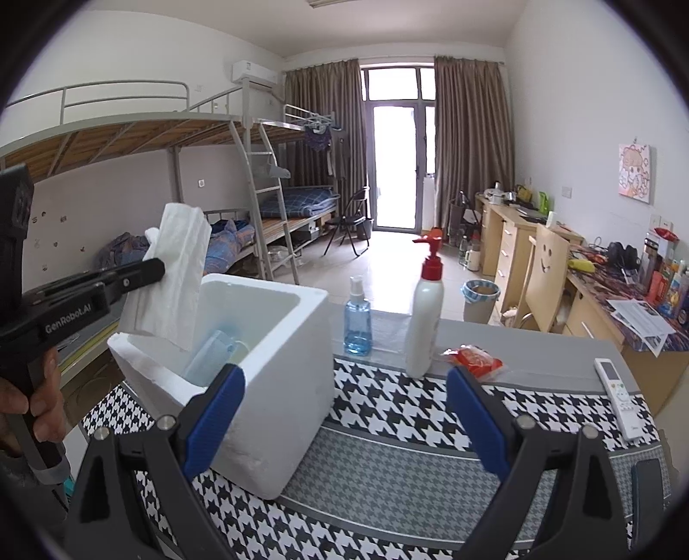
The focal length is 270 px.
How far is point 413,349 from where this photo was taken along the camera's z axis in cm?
34.6

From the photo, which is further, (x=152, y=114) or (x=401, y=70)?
(x=401, y=70)

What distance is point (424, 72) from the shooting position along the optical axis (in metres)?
2.688

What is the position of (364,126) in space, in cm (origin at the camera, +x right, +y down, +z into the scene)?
(27.5, -238.5, 322.5)

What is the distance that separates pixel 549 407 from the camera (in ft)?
0.888

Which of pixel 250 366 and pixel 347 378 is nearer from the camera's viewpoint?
pixel 250 366

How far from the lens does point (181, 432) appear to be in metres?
0.063

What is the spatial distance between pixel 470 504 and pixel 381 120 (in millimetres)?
4159

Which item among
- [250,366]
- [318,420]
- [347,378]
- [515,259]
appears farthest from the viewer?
[515,259]

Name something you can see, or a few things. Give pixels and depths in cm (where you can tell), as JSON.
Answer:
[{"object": "blue face mask", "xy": [215, 357], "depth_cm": 30.1}, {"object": "towel", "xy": [176, 267], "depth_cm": 17.4}, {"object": "red packet", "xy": [476, 359], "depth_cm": 35.2}, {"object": "blue spray bottle", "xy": [357, 318], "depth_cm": 39.5}, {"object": "dark phone", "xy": [650, 482]}, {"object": "white pump bottle", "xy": [424, 318], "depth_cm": 32.1}]

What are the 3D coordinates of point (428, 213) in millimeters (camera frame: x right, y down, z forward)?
(1238, -1183, 3666)

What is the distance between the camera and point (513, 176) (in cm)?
279.0

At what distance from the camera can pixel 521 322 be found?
1.231m

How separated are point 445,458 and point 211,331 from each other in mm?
328

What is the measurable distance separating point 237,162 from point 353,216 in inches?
65.18

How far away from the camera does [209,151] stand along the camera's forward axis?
7.866 feet

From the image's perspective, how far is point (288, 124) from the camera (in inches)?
86.24

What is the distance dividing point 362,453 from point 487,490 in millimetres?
152
